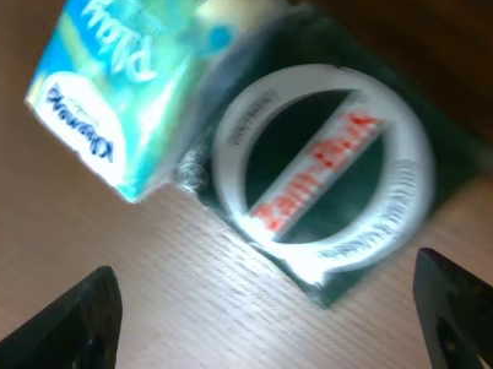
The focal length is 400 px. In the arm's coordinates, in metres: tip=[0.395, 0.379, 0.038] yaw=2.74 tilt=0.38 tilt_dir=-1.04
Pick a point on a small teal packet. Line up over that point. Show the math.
Small teal packet: at (167, 9)
Where the gripper would land: (275, 256)
Gap right in the image: about -0.025 m
Gap up in the image: about 0.066 m
Image right, in the arm's axes = (cos(yaw), sin(yaw)) = (cos(2.74), sin(2.74)) = (-0.920, 0.391)
Image up, in the arm's axes = (-sin(yaw), cos(yaw)) = (-0.391, -0.920)
Move = gap right * image right + gap up * image up = -0.025 * (-0.920, 0.391) + 0.066 * (-0.391, -0.920) = (-0.003, -0.070) m
Target = tip + move = (0.395, 0.379) + (-0.003, -0.070) = (0.392, 0.309) m
Length of the move = sqrt((-0.003)^2 + (-0.070)^2) = 0.070 m
Lined up already (within 0.02 m)? 0.070 >= 0.02, so no
